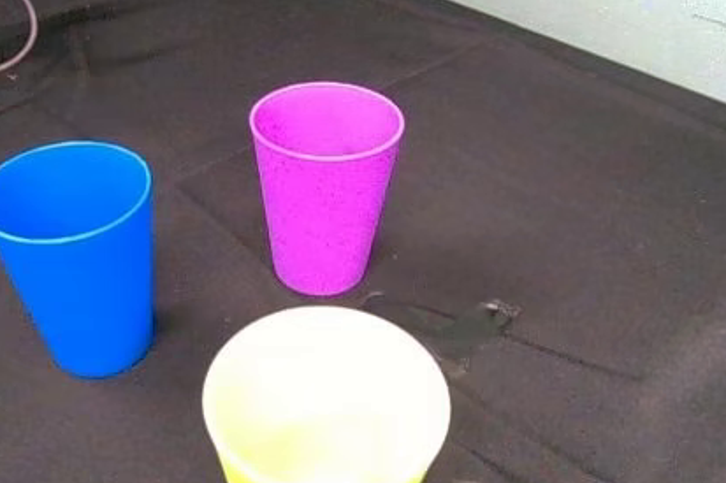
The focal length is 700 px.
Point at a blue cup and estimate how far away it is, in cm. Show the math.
Location: (65, 211)
Endpoints: (39, 147), (146, 349)
Apparent size = sqrt((146 - 39)^2 + (349 - 147)^2) = 229 px
Physical size: about 9.3 cm
Distance from the camera = focal length * physical size / apparent size = 700 * 9.3 / 229 = 28.4 cm
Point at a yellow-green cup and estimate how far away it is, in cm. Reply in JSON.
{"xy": [326, 401], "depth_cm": 21.7}
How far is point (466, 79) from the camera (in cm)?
48.5
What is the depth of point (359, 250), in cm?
30.9
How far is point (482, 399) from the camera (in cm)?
28.1
